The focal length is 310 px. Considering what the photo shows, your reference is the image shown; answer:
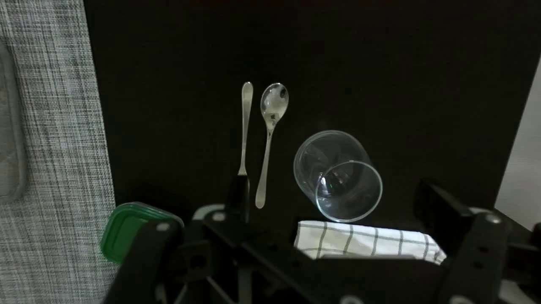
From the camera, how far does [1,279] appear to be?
43.4cm

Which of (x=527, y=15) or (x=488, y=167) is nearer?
(x=527, y=15)

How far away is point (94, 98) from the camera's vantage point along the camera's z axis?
1.191 feet

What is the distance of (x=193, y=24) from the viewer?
345 mm

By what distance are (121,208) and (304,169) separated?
231 mm

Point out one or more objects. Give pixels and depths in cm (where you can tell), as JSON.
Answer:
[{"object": "glass cup", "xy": [312, 164]}, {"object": "spoon", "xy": [270, 127], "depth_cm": 38.9}]

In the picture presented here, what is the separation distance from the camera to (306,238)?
44.6cm

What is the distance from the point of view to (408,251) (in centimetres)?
46.7

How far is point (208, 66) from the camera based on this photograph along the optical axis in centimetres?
36.2

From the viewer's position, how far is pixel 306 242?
0.448m

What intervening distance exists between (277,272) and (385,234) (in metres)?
0.426

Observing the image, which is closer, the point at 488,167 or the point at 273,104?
the point at 273,104

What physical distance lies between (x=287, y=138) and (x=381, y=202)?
6.85 inches

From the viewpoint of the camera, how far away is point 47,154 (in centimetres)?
38.0

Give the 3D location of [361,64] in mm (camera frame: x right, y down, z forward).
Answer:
(108, -108, 377)

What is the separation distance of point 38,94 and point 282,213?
332 millimetres

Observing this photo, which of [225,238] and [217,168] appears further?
[217,168]

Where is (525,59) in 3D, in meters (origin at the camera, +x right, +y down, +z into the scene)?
(0.321, -0.119, 0.394)
